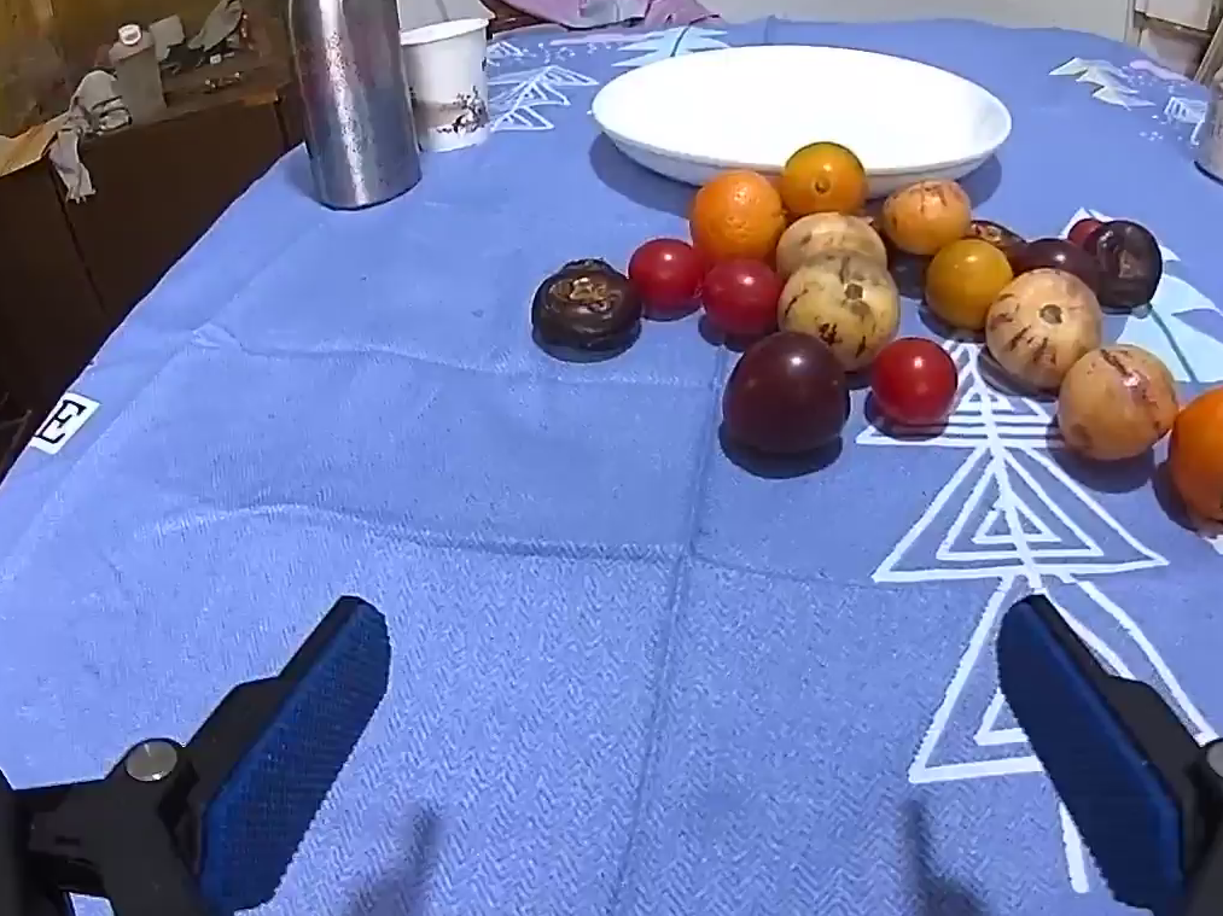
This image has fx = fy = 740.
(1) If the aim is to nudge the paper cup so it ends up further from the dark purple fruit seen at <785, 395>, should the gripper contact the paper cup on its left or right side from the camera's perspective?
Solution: Right.
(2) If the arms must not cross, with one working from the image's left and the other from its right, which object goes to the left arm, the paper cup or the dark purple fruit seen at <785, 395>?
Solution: The paper cup.
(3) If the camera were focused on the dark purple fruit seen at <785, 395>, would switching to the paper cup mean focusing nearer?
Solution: No.
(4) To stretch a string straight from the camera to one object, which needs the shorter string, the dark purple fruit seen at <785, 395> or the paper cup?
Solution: The dark purple fruit.
